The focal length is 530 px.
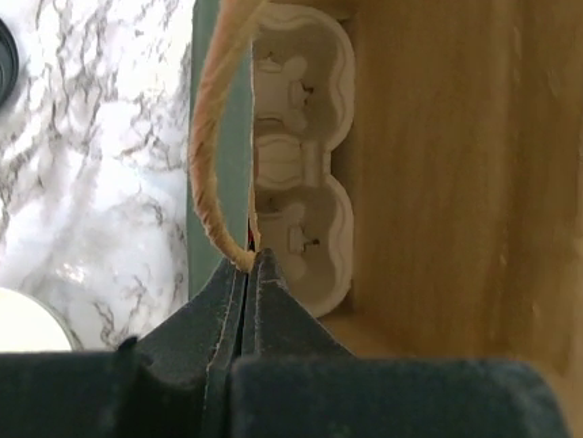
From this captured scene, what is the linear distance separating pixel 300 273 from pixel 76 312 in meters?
0.16

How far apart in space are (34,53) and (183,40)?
0.11 m

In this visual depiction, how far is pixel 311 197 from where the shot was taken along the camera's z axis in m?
0.34

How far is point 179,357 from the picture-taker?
0.08m

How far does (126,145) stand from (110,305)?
0.376ft

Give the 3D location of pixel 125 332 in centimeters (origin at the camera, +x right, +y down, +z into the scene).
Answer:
(-11.6, 7.9, 37.0)

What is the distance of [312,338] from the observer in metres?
0.09

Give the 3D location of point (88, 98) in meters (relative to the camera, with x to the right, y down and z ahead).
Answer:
(-0.147, -0.088, 0.376)

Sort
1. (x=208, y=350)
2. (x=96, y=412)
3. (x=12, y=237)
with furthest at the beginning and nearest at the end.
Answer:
1. (x=12, y=237)
2. (x=208, y=350)
3. (x=96, y=412)

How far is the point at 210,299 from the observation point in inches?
4.11

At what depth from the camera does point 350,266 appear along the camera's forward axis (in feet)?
1.11

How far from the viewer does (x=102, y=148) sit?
1.233 feet

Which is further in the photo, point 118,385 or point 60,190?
point 60,190

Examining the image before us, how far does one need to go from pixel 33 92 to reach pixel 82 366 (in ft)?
1.26

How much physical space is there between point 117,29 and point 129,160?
10.1 cm

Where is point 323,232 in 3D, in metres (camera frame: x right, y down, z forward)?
(0.020, 0.008, 0.339)

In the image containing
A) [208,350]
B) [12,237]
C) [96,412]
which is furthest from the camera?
[12,237]

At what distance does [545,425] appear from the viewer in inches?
1.29

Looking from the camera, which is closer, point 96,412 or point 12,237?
point 96,412

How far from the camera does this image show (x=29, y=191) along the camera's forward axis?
359 millimetres

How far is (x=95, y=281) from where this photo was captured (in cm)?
36.7

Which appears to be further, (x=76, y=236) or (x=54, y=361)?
(x=76, y=236)
